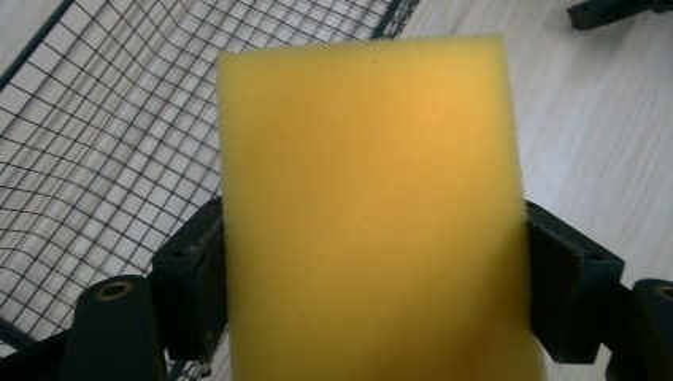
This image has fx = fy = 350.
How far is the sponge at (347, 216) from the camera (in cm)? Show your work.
True size ≈ 6.8 cm
Edges: (226, 223), (523, 207)
Apparent size = √((523 − 226)² + (223 − 207)²) = 297 px
Distance = focal length × true size ÷ apparent size = 350 × 6.8 ÷ 297 = 8.0 cm
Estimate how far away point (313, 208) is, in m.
0.076
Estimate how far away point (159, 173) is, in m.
0.231
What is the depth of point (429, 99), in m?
0.077
